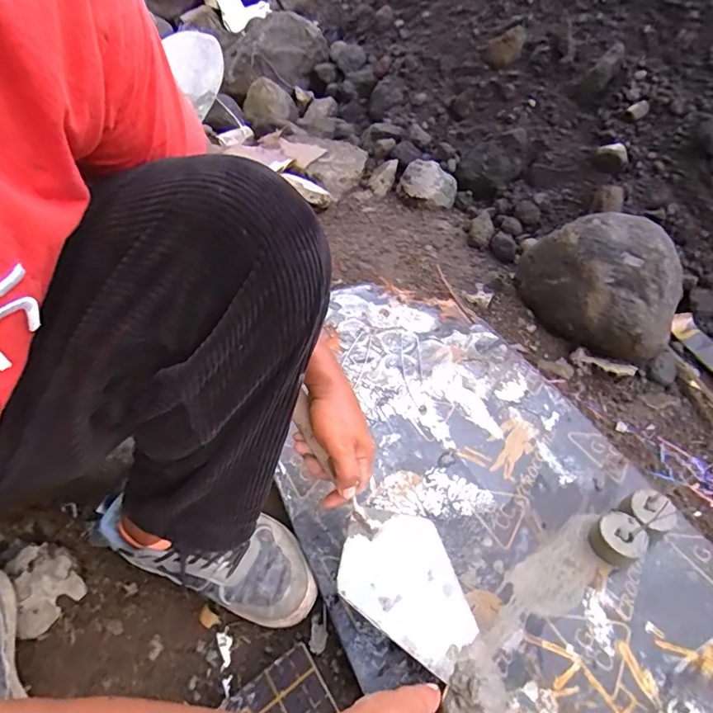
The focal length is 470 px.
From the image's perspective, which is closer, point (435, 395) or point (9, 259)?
point (9, 259)

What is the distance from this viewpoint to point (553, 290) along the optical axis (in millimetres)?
849

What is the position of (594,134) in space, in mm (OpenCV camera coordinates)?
(551, -515, 1077)

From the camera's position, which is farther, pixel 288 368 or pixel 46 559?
pixel 46 559

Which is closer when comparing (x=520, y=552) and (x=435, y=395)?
(x=520, y=552)

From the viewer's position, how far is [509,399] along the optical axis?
721mm

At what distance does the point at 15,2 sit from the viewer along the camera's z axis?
18.7cm

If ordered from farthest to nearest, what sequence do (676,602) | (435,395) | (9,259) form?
1. (435,395)
2. (676,602)
3. (9,259)

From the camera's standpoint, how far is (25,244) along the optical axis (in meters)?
0.244

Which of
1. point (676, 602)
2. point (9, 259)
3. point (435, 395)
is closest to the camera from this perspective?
point (9, 259)

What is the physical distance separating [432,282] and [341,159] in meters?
0.478

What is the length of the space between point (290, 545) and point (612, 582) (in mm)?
380

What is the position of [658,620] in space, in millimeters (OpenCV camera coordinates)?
(336, 294, 516)

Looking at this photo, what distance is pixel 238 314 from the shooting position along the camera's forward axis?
0.282 metres

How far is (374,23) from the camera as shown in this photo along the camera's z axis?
1461 mm

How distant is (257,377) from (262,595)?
1.021 feet

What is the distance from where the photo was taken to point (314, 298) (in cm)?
31.9

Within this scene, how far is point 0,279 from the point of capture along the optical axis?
23.6 cm

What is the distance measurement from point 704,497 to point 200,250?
750 mm

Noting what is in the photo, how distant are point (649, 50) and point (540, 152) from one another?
30.9cm

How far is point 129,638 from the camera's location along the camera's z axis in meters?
0.542

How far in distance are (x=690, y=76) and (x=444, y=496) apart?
112.0cm

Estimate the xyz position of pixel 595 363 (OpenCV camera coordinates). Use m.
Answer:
(0.414, 0.012, 0.807)
